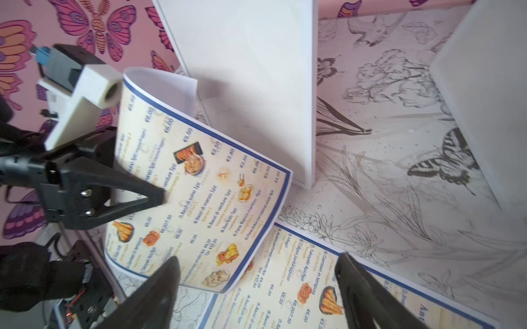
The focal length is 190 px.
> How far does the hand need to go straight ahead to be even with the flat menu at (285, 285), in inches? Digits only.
3.8
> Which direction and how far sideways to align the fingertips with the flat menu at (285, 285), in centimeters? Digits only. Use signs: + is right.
3.6
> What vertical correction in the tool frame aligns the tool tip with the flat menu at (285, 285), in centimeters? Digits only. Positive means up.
-17.1
